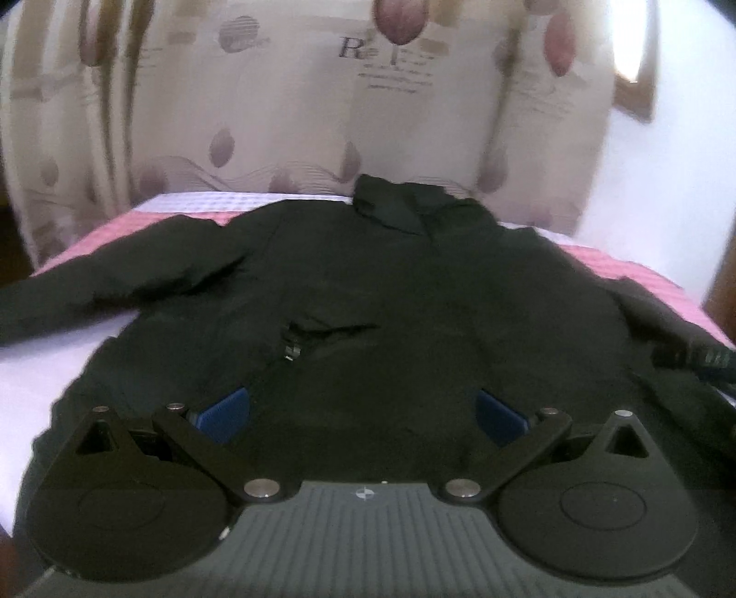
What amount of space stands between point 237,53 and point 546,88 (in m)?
0.543

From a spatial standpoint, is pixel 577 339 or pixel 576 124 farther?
pixel 576 124

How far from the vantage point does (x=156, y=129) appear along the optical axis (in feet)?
1.641

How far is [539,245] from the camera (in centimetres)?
44.2

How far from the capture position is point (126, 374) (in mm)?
175

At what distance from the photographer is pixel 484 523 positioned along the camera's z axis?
49 millimetres

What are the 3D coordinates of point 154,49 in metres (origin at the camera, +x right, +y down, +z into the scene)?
(-0.381, -0.465, 0.401)

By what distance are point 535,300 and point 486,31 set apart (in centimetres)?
47.8

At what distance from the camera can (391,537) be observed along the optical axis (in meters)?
0.047

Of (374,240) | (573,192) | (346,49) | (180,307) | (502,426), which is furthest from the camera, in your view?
(573,192)

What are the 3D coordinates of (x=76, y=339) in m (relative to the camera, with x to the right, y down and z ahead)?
(-0.259, 0.032, 0.226)

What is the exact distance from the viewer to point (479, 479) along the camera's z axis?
62 mm

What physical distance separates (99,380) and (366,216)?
1.248ft

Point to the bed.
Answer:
(36, 368)

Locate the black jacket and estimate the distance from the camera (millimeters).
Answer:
[391,294], 306 millimeters

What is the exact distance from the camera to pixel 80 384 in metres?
0.155

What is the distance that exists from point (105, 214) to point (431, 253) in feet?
2.120

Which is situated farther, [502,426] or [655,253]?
[655,253]

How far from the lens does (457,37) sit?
16.81 inches
